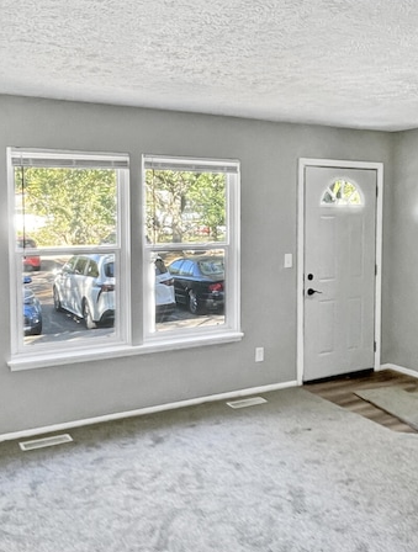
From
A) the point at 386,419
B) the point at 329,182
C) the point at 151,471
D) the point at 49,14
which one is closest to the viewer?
the point at 49,14

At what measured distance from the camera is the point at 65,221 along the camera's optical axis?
4.49 m

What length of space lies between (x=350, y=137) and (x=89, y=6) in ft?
12.3

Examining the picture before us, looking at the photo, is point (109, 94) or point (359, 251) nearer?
point (109, 94)

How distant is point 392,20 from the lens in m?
2.60

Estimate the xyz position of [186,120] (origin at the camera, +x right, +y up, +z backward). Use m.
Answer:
(-0.17, 1.19, -4.89)

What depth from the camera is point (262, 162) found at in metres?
5.26

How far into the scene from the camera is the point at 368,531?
2931 millimetres

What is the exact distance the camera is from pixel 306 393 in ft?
17.4

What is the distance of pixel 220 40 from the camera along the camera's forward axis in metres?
2.91

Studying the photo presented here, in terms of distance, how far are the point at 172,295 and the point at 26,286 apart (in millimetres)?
1151

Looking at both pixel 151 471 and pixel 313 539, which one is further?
pixel 151 471

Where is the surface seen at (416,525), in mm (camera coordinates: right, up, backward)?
(1048, -1263, -2972)

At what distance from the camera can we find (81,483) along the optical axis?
355 centimetres

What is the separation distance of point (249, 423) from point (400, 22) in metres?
2.94

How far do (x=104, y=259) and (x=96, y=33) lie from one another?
2081 mm

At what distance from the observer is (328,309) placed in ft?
18.8

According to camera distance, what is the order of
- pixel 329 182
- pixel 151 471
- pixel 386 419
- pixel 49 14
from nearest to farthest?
pixel 49 14, pixel 151 471, pixel 386 419, pixel 329 182

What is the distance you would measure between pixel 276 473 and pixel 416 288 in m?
2.91

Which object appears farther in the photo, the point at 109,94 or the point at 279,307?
the point at 279,307

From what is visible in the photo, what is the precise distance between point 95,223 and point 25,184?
0.55 metres

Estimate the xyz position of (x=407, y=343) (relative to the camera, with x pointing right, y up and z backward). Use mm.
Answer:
(1957, -668, -5953)

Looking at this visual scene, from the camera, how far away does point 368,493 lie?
3.36 m
